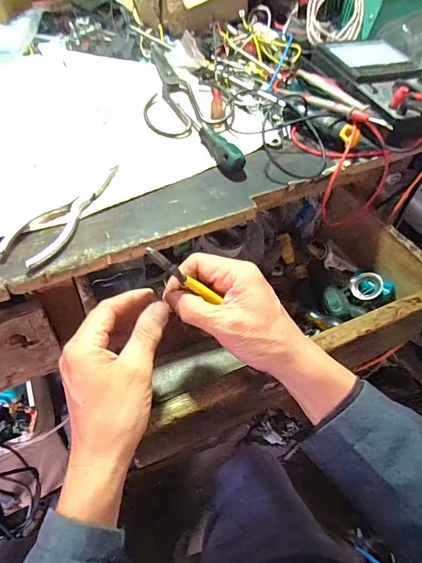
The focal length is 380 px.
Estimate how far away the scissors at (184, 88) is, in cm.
50.4
